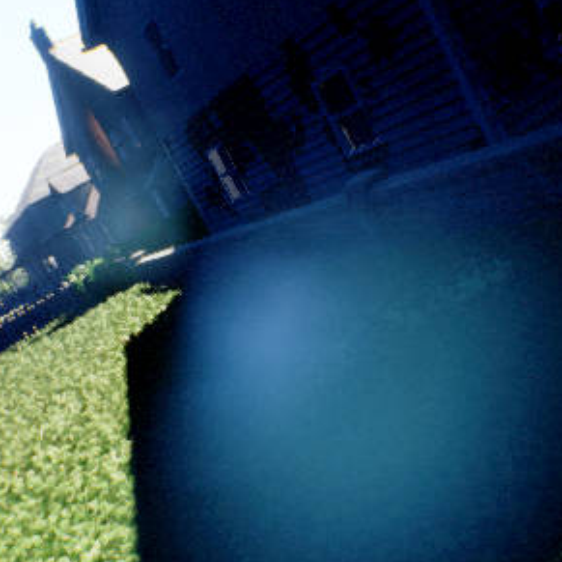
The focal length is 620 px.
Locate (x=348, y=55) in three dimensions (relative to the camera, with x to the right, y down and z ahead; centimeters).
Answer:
(109, -391, 1089)

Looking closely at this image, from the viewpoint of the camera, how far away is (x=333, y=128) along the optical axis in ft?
39.8

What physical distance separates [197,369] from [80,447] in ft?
5.47

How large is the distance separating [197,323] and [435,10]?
5913mm

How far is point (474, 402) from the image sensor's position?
411 cm

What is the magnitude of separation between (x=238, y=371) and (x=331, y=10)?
690 cm

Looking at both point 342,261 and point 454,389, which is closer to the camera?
point 454,389

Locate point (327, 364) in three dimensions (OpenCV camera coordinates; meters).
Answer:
(0.38, 0.75, 5.79)

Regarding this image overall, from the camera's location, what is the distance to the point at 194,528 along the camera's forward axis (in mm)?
4128

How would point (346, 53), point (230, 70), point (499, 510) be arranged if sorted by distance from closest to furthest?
point (499, 510), point (346, 53), point (230, 70)

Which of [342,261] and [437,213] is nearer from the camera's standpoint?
[437,213]

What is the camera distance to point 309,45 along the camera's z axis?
1142 centimetres

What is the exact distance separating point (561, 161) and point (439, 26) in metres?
4.08

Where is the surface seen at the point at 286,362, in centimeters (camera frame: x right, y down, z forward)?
(2, 80, 626)

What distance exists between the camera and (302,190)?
13660 millimetres

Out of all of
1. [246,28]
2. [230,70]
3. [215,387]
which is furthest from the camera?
[230,70]

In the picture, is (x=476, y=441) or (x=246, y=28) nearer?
(x=476, y=441)

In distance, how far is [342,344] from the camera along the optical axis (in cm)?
623

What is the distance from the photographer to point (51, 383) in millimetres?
11606

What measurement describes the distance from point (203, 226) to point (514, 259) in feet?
58.3

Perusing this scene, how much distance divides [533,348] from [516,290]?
107 cm

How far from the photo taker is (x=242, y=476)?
4.63 meters

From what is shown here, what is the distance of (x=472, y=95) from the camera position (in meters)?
9.59
